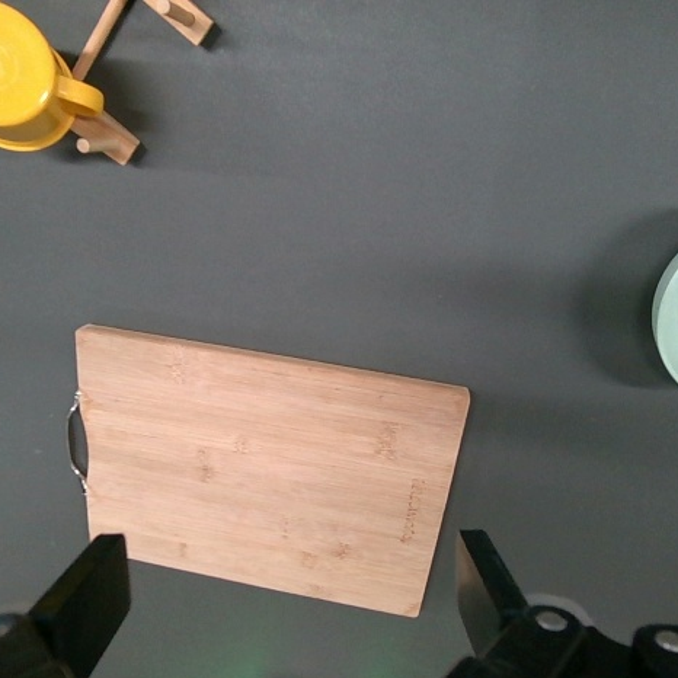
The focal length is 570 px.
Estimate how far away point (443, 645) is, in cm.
55.3
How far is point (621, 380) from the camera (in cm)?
43.1
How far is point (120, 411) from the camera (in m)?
0.49
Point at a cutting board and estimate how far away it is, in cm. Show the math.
Position in the image: (269, 472)
Opposite edges: (88, 439), (443, 503)
Size in pixels = sqrt((443 - 88)^2 + (503 - 439)^2) = 361 px
Actual size: about 32.1 cm
Depth = focal length * actual size / size in pixels = 570 * 32.1 / 361 = 50.7 cm
